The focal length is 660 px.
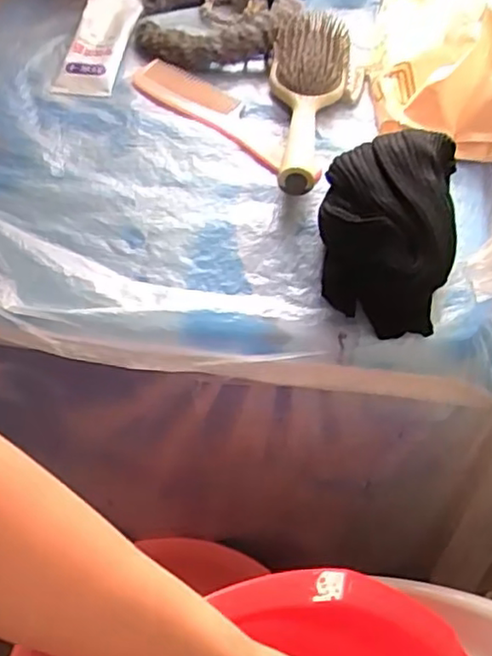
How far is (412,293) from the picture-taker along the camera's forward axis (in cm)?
47.5

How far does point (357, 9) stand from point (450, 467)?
1.575 feet

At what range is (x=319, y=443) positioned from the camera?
580mm

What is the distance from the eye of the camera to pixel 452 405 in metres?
0.531

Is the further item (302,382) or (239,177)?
(239,177)

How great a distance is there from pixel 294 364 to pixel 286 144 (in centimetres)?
20.2

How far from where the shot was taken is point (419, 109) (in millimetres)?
586

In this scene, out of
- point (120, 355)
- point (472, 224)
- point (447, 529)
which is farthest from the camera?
point (447, 529)

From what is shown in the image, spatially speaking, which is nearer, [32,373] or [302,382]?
[302,382]

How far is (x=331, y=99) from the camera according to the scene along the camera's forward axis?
0.608m

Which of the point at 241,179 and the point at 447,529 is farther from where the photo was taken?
the point at 447,529

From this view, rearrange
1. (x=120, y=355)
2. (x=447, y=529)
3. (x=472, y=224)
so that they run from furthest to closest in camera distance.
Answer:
(x=447, y=529)
(x=472, y=224)
(x=120, y=355)

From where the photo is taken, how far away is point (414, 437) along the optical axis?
0.566 meters

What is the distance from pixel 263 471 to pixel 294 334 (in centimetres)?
17.2

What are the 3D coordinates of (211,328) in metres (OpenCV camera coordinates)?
(-0.027, 0.000, 0.504)

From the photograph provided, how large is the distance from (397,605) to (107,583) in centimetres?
23.7

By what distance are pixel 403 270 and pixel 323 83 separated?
0.743 feet

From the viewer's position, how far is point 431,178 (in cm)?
48.1

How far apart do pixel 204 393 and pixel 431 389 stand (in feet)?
0.593

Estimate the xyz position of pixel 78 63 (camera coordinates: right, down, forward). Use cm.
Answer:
(-16.1, -25.3, 63.7)

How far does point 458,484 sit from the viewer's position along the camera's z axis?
2.026 ft

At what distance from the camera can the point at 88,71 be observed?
63.6 centimetres

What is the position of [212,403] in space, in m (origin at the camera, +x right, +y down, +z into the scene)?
(-0.028, 0.064, 0.545)
